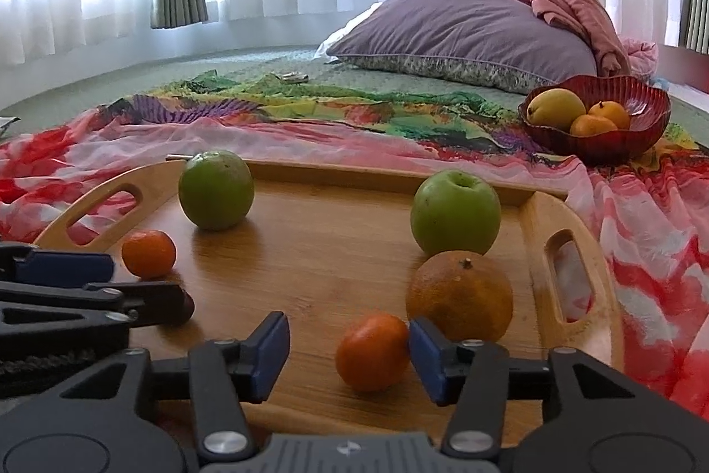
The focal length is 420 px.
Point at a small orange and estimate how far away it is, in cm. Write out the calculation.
Pixel: (372, 353)
Edges: (370, 314), (373, 391)
Size in the image = √((373 - 370)² + (391 - 314)²) = 77 px
True size ≈ 3.3 cm
Depth = focal length × true size / size in the image = 420 × 3.3 / 77 = 18.0 cm
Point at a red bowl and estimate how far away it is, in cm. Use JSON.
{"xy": [648, 105], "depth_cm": 44.2}
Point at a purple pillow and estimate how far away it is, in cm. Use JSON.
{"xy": [460, 34], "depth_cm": 85.7}
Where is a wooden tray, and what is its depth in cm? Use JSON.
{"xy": [325, 248], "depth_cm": 27.6}
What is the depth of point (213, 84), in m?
0.895
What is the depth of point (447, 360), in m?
0.097
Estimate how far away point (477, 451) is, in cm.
5.5
